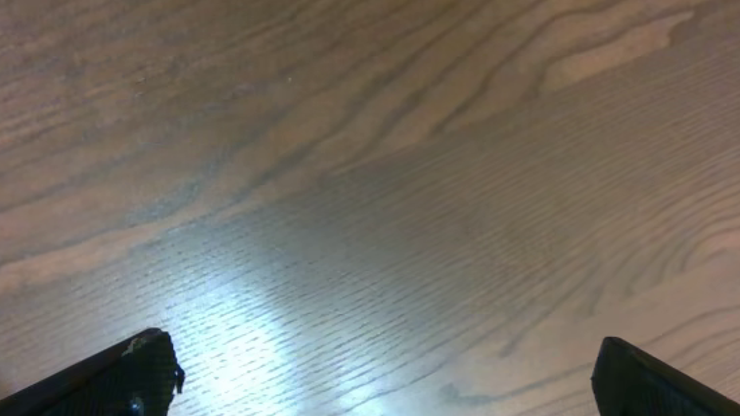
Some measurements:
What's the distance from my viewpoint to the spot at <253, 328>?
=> 27.9 centimetres.
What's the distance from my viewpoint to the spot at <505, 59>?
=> 27.0 centimetres.
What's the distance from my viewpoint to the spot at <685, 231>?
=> 33.3 centimetres.
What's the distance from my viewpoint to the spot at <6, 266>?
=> 24.0 centimetres.
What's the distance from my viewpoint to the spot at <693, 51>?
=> 29.6 centimetres.
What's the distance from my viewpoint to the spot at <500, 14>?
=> 26.2 centimetres.
